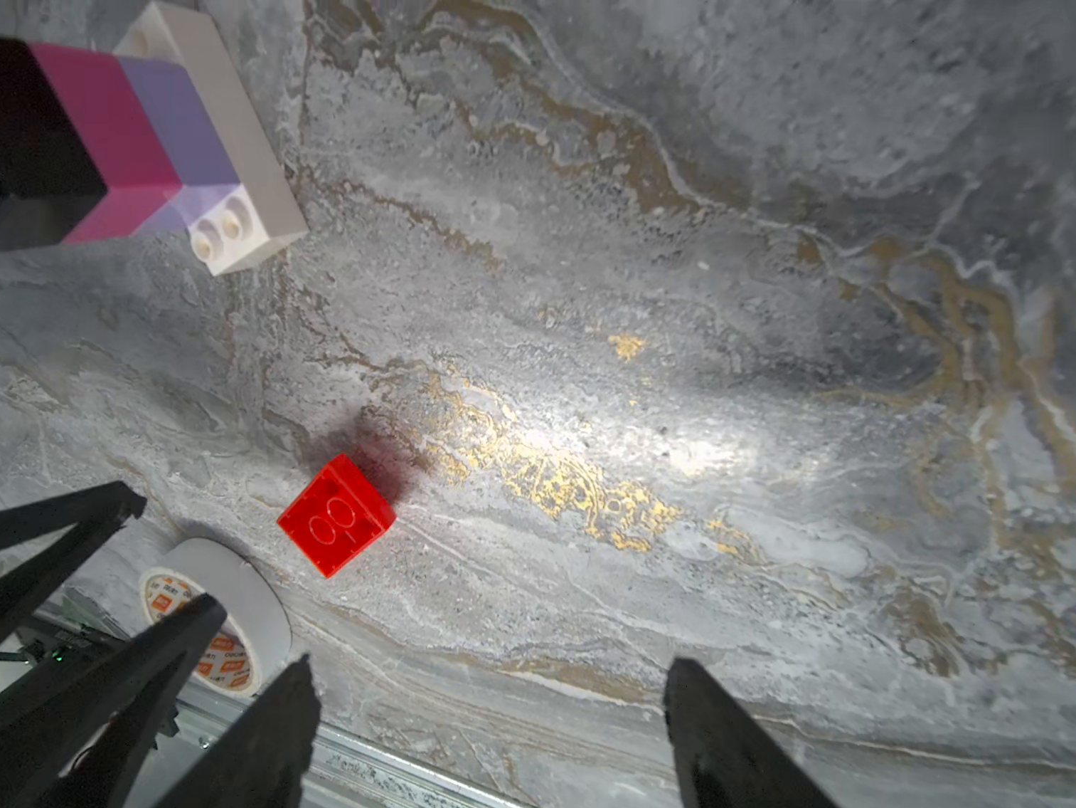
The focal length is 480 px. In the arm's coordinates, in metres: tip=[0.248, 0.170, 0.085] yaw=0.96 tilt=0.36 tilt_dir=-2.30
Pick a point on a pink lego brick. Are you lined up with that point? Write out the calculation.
Pink lego brick: pixel (87, 78)
Where the gripper would land: (581, 482)
Error right in the image ≈ -0.116 m
Error up in the image ≈ 0.108 m
Image right, in the arm's axes = (cos(yaw), sin(yaw)) = (cos(0.96), sin(0.96)) = (0.574, 0.819)
Image up, in the arm's axes = (-sin(yaw), cos(yaw)) = (-0.819, 0.574)
Move = error right × image right + error up × image up = -0.116 × (0.574, 0.819) + 0.108 × (-0.819, 0.574) = (-0.155, -0.033) m
New position = tip + move = (0.248, 0.170) + (-0.155, -0.033) = (0.093, 0.137) m
Length of the move = √((-0.155)² + (-0.033)²) = 0.158 m
Lined up (within 0.02 m)? 0.158 ≥ 0.02, so no
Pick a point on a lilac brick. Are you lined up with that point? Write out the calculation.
Lilac brick: pixel (163, 87)
Where the gripper would land: (581, 482)
Error right in the image ≈ -0.117 m
Error up in the image ≈ 0.108 m
Image right, in the arm's axes = (cos(yaw), sin(yaw)) = (cos(0.96), sin(0.96)) = (0.574, 0.819)
Image up, in the arm's axes = (-sin(yaw), cos(yaw)) = (-0.819, 0.574)
Move = error right × image right + error up × image up = -0.117 × (0.574, 0.819) + 0.108 × (-0.819, 0.574) = (-0.156, -0.034) m
New position = tip + move = (0.248, 0.170) + (-0.156, -0.034) = (0.092, 0.136) m
Length of the move = √((-0.156)² + (-0.034)²) = 0.160 m
Lined up (within 0.02 m)? 0.160 ≥ 0.02, so no
